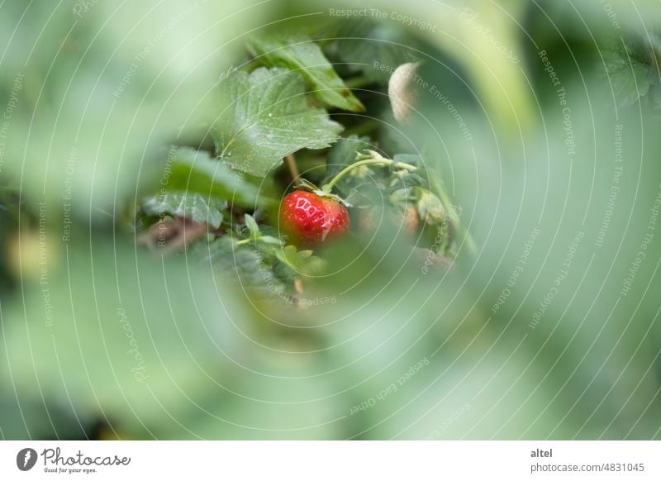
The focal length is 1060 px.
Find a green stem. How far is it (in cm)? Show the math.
Pixel: (366, 163)
Opposite edges: (324, 187), (414, 165)
Size in pixels = √((414 − 324)² + (187 − 165)²) = 93 px
Real size ≈ 3.8 cm
Depth = focal length × real size / size in pixels = 1060 × 3.8 / 93 = 43.3 cm
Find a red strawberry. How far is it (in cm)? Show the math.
Pixel: (312, 217)
Opposite edges: (280, 210), (348, 226)
Size in pixels = √((348 − 280)² + (226 − 210)²) = 70 px
Real size ≈ 2.8 cm
Depth = focal length × real size / size in pixels = 1060 × 2.8 / 70 = 42.4 cm
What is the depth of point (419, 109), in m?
0.44
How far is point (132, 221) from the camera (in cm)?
42.9
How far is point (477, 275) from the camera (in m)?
0.44
